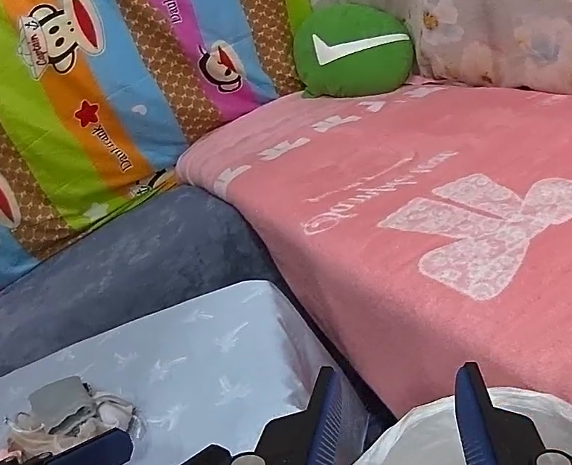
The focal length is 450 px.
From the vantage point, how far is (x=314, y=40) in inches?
48.88

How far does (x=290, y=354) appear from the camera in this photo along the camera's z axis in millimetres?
508

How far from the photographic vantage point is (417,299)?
44.0 centimetres

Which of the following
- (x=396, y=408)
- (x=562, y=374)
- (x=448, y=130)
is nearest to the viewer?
(x=562, y=374)

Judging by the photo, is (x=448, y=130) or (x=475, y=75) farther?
(x=475, y=75)

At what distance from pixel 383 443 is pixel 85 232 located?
3.412ft

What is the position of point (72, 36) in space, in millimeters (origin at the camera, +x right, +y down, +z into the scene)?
(-549, -474, 939)

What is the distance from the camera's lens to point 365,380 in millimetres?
621

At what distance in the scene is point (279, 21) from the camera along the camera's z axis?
1244 millimetres

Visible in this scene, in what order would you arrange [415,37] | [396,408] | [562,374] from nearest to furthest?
[562,374], [396,408], [415,37]

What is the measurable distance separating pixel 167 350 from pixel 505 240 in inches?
17.59

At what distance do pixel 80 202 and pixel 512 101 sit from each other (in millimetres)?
1068

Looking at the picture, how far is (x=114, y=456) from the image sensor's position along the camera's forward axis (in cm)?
19.7

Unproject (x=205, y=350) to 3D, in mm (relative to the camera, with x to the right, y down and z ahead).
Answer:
(-105, 144, 548)

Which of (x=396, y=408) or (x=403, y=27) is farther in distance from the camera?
(x=403, y=27)

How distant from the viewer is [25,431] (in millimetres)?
380

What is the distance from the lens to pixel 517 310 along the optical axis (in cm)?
37.0

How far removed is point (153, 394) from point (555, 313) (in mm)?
456

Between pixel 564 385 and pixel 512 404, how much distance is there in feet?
0.163

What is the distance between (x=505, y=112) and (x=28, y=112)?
1.077m

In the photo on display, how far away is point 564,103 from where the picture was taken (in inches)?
30.05

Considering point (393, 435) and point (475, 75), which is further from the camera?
point (475, 75)

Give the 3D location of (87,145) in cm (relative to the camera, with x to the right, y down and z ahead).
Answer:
(-51.8, -22.5, 106.0)
